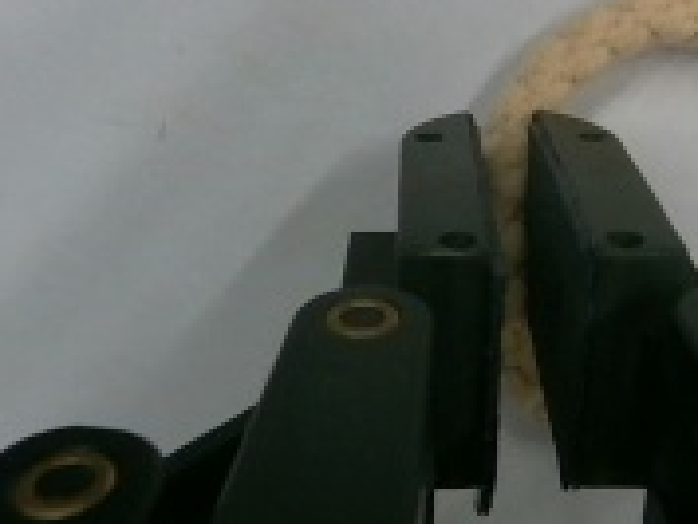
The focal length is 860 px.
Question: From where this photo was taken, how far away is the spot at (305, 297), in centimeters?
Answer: 11.6 cm

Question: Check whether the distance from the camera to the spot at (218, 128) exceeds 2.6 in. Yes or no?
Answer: yes

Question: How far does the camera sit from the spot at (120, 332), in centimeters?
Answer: 11.8 cm

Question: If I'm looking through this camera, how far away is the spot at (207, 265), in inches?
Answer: 4.6 in

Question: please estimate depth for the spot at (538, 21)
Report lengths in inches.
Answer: 4.4 in

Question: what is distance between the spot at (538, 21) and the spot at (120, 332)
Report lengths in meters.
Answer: 0.070 m

